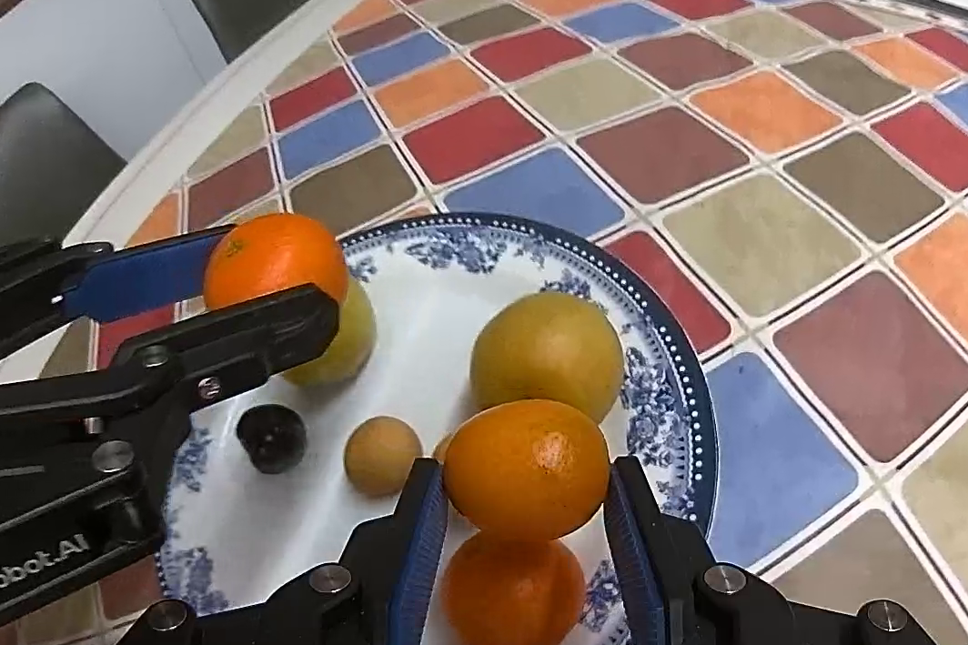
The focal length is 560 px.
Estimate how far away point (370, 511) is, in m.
0.184
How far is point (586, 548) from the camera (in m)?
0.162
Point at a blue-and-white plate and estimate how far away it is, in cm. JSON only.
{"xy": [438, 277], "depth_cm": 23.7}
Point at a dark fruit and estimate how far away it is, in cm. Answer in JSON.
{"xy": [271, 433], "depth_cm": 18.6}
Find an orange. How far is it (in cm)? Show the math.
Location: (524, 469)
Endpoints: (443, 470), (609, 470)
Apparent size = 609 - 443 = 166 px
Physical size ≈ 3.6 cm
Depth = focal length · physical size / apparent size = 560 · 3.6 / 166 = 12.1 cm
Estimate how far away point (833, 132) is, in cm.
26.4
